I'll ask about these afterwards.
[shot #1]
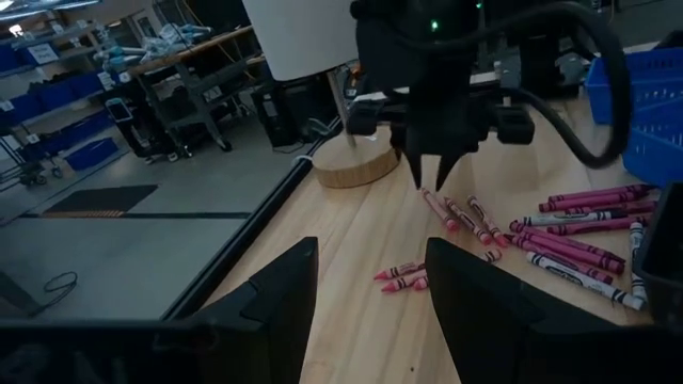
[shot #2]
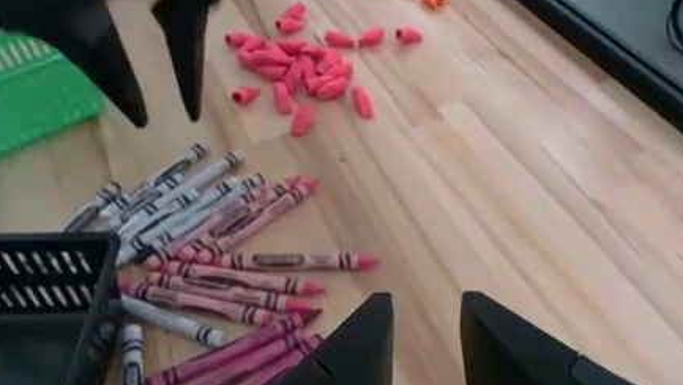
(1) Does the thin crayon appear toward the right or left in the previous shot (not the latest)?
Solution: right
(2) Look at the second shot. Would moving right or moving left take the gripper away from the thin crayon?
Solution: right
